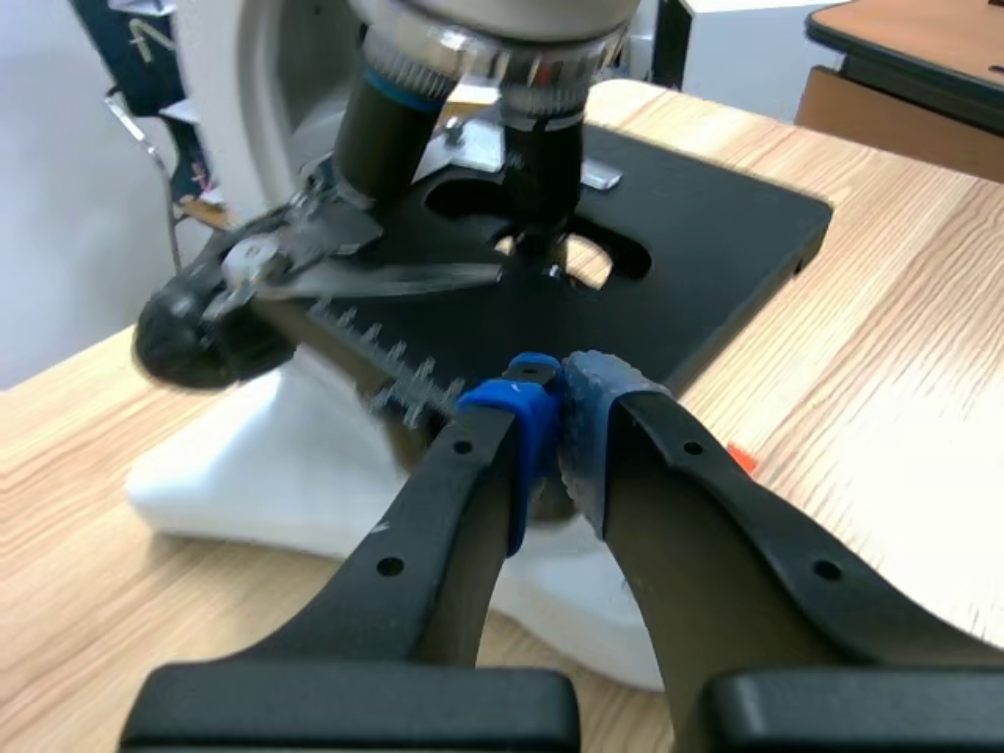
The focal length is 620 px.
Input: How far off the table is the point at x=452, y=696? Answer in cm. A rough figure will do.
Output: 24
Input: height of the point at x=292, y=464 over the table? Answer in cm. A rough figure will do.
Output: 6
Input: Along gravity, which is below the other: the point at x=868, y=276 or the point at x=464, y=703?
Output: point at x=868, y=276
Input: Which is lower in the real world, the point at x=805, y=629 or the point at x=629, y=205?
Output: point at x=629, y=205
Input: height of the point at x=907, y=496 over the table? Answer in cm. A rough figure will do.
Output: 0
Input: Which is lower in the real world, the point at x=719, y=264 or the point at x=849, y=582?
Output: point at x=719, y=264
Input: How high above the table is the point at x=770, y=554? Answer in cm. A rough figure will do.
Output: 22
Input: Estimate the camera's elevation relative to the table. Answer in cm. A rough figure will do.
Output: 29
